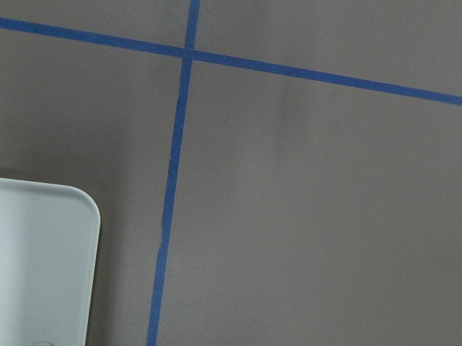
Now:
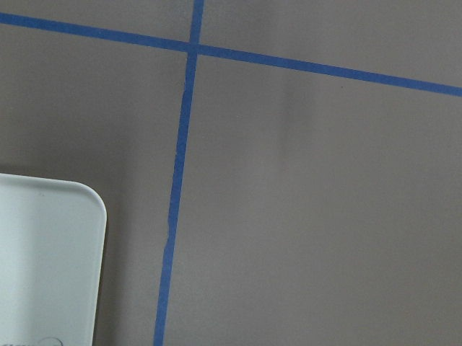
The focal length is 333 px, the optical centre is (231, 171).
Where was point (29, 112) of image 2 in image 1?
[24, 115]
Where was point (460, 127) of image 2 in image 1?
[451, 133]
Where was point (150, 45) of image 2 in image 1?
[145, 51]
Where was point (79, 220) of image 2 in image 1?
[72, 224]
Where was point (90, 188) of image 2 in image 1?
[84, 192]
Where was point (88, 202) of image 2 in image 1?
[82, 206]
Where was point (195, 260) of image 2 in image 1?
[189, 264]
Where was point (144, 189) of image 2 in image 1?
[138, 194]
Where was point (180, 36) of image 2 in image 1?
[175, 42]
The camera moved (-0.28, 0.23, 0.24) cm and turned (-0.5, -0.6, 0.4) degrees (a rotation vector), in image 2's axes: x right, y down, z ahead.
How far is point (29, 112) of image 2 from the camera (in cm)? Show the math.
Same point in image 1: (24, 115)
Lens distortion: small
Corrected for the turn = (24, 115) rotated by (0.5, 0.6, -0.4) degrees = (28, 114)
Parallax in y = 114 − 112 = 2 px, too small to triangulate
Depth ≈ 32.4 cm
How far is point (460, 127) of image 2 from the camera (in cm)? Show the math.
Same point in image 1: (451, 133)
Lens distortion: small
Corrected for the turn = (451, 133) rotated by (0.5, 0.6, -0.4) degrees = (456, 128)
Parallax in x = 456 − 460 = -4 px, too small to triangulate
Depth ≈ 38.2 cm
